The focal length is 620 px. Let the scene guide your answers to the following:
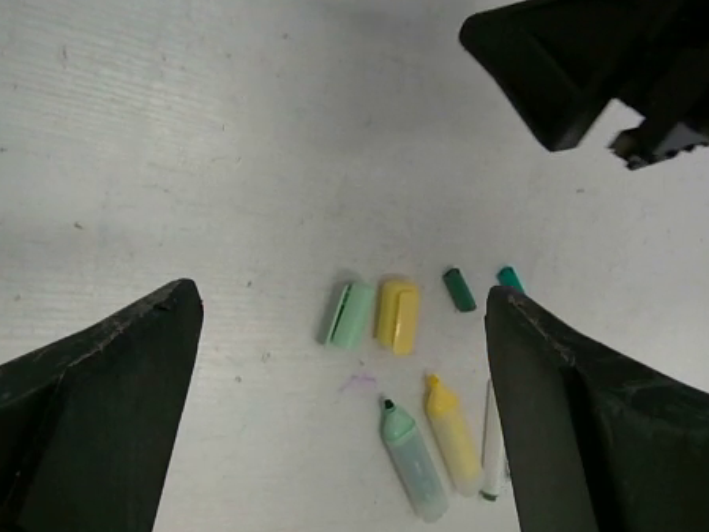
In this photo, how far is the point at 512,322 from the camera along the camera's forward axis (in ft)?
0.404

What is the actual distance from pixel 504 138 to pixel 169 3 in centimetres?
23.3

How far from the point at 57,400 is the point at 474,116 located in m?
0.361

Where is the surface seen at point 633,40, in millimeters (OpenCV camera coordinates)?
(90, -73, 193)

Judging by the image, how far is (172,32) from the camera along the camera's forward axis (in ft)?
0.994

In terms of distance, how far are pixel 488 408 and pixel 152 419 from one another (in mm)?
374

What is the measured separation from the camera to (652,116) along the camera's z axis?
0.210m

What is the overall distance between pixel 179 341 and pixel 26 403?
5.8cm

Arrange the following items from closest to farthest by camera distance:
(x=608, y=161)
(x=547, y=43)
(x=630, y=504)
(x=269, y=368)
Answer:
(x=630, y=504), (x=547, y=43), (x=269, y=368), (x=608, y=161)

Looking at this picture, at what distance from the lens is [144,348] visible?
0.116 metres

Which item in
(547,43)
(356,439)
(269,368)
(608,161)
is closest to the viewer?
(547,43)

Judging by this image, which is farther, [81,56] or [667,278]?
[667,278]

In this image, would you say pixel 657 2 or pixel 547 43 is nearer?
pixel 657 2

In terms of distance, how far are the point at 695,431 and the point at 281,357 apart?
320 mm

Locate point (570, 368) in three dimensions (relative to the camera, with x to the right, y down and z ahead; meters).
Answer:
(0.032, 0.015, 0.092)

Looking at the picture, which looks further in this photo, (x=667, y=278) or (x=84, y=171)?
(x=667, y=278)

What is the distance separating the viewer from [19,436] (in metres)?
0.076

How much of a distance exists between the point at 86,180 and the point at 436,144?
0.209 m

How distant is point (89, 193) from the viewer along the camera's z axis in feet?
0.985

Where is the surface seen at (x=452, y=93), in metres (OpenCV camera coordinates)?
(0.063, -0.111, 0.393)

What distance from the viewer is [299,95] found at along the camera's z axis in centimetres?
34.2

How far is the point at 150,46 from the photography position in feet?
0.984

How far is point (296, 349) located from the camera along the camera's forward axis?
374 millimetres
